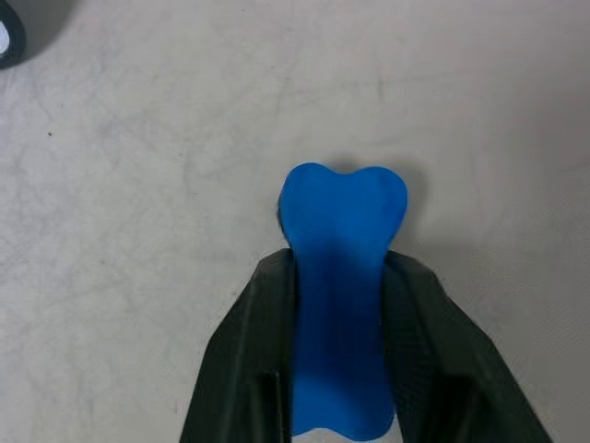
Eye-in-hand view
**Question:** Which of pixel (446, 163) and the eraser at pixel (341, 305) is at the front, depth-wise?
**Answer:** The eraser at pixel (341, 305)

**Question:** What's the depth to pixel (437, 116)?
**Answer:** 4.6 in

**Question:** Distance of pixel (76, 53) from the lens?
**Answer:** 5.2 in

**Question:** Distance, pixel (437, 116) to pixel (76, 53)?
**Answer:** 5.1 in

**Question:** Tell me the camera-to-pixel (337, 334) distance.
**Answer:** 3.5 in

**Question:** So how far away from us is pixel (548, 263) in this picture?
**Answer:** 4.2 in

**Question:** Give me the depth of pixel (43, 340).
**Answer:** 4.6 in

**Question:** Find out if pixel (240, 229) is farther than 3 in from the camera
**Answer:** Yes

